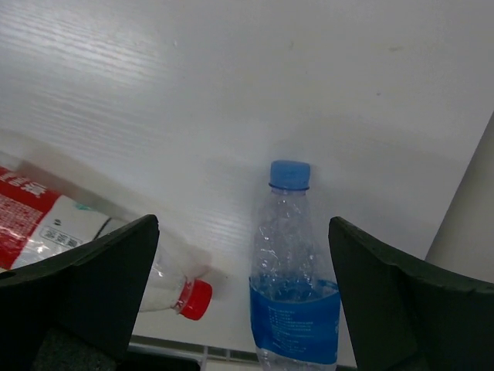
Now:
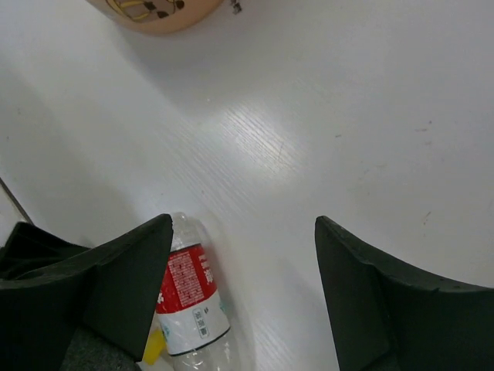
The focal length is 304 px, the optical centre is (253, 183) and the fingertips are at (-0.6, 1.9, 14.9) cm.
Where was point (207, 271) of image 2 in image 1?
[27, 186]
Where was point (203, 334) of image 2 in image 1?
[74, 245]
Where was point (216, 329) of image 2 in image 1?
[87, 230]
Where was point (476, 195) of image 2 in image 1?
out of view
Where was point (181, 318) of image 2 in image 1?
[33, 250]
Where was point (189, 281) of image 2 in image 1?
[4, 210]
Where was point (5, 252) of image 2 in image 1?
out of view
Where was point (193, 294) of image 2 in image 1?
[24, 219]
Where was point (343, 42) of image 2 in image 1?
out of view
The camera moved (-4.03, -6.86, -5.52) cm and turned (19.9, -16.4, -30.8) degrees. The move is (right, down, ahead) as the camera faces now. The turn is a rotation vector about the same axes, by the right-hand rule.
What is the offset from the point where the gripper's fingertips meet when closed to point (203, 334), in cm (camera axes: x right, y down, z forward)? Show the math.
In image 1: (74, 245)
Lens distortion: small
Corrected for the turn = (74, 245) rotated by (-19.9, 16.4, 30.8) degrees = (132, 267)
Shift in x = 132 - 203 = -71 px
Pixels from centre = 132 - 253 = -121 px
Depth = (focal length * move right - pixels from centre * move ahead) / shift = (304 * (-4.03) - (-121) * (-5.52)) / (-71) = (-1225.12 - 667.92) / (-71) = -1893.04 / (-71) = 26.7 cm
Right of the camera = (x - centre x) * depth / focal length = (203 - 253) * 26.7 / 304 = -4.4 cm
Down from the camera = (y - centre y) * depth / focal length = (334 - 183) * 26.7 / 304 = 13.3 cm
From the fingertips = (right, down, depth) - fingertips = (-4.4, 13.3, 26.7) - (-0.6, 1.9, 14.9) = (-3.8, 11.4, 11.8) cm
If I closed now, would that point be between the fingertips? no
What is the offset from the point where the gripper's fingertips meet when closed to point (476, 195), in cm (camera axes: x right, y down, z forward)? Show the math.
In image 1: out of view, so can't triangulate
Depth by eye ~ 28.3 cm
Right of the camera ~ 21.0 cm
Down from the camera ~ 1.1 cm
From the fingertips = (right, down, depth) - fingertips = (21.0, 1.1, 28.3) - (-0.6, 1.9, 14.9) = (21.6, -0.8, 13.4) cm
If I closed now, would that point be between the fingertips? no
